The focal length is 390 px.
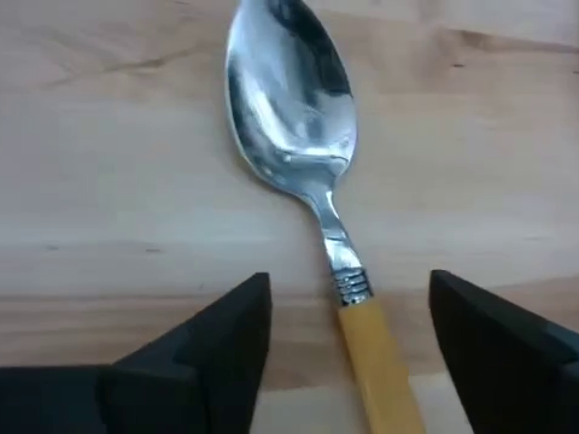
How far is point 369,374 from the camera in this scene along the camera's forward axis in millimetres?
110

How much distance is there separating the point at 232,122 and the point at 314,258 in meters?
0.049

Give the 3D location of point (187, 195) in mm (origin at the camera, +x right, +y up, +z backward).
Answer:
(-30, 6, -117)

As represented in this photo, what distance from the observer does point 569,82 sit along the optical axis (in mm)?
158

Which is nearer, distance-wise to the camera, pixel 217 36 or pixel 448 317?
pixel 448 317

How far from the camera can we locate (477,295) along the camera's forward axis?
8.4cm

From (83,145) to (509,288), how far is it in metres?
0.143

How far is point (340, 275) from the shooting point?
0.382ft

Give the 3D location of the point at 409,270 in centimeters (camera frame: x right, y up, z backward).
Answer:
(3.9, -1.7, -12.5)

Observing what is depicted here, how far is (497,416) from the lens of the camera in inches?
2.80

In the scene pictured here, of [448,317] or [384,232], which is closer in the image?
[448,317]

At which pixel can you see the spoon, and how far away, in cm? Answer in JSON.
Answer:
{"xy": [310, 157], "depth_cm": 12.1}

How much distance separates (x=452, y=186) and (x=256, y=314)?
0.088 metres

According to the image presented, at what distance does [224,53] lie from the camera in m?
0.131

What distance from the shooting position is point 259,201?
121 mm

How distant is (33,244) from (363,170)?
0.098 meters

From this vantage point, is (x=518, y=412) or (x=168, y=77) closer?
(x=518, y=412)

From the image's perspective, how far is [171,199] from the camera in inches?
4.58
